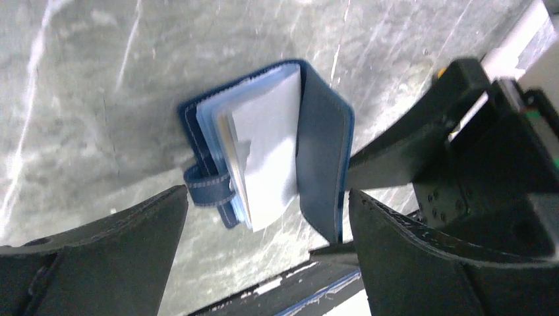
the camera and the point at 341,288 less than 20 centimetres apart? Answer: no
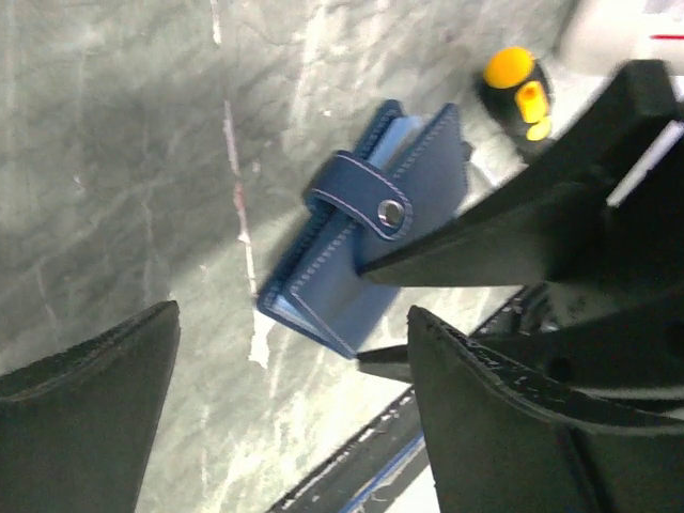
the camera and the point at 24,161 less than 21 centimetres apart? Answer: yes
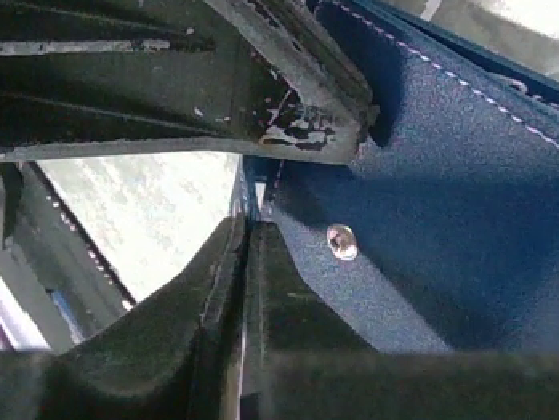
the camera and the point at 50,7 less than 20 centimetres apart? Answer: yes
